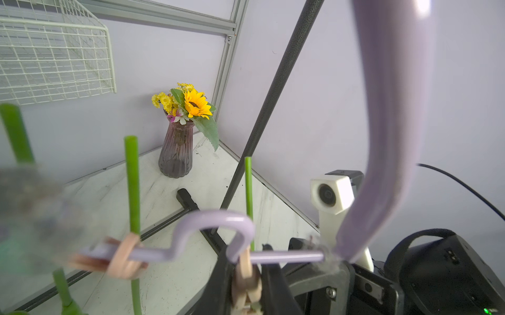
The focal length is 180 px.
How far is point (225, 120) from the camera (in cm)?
78.2
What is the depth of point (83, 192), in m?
0.449
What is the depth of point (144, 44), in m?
0.423
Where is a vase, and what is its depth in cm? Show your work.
Pixel: (176, 155)
Edges: (162, 148), (192, 149)
Apparent size = sqrt((192 - 162)**2 + (149 - 148)**2) = 30 px
Actual size ~ 8.7 cm
Depth = focal length * actual size / apparent size = 180 * 8.7 / 30 = 52.2 cm
